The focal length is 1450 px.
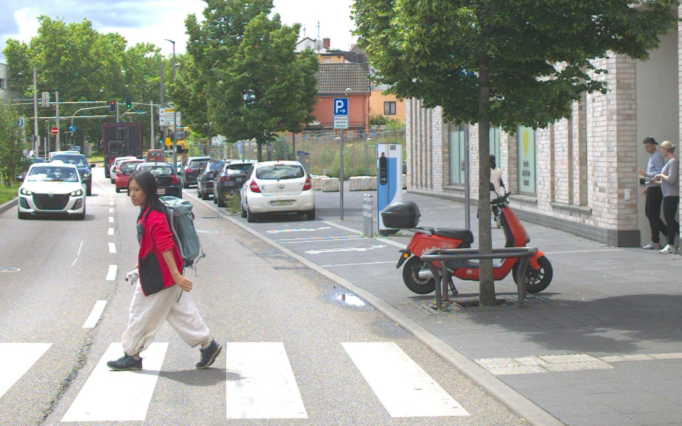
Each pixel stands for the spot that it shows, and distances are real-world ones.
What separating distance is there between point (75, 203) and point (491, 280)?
23349mm

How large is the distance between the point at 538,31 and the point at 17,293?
6861 mm

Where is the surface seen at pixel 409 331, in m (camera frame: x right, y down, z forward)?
(0.65, 1.13, 13.83)

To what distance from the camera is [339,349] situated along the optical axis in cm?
1258

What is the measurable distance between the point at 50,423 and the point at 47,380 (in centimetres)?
177

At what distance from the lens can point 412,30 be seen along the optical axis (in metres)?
13.6

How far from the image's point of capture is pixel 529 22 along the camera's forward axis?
1640cm

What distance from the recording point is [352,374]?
11.2 m

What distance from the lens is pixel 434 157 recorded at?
1912 inches

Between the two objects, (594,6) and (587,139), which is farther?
(587,139)

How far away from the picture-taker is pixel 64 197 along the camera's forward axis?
37.3 m

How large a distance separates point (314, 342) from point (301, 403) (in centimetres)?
337

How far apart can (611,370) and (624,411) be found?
1.77 metres

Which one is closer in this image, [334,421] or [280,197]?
[334,421]

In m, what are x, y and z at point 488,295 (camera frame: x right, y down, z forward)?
(1.72, 0.95, 16.83)

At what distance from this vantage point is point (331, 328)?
14.2 metres

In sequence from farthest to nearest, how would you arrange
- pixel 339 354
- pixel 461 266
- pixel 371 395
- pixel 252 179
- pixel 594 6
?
pixel 252 179, pixel 461 266, pixel 594 6, pixel 339 354, pixel 371 395

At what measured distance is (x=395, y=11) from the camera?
15.3m

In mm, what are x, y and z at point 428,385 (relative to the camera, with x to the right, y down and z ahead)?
(634, 1234, 10440)

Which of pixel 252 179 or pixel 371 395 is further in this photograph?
pixel 252 179

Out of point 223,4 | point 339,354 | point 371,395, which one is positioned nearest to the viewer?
point 371,395

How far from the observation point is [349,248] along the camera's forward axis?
25.5 m

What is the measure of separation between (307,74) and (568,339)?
28.0 metres
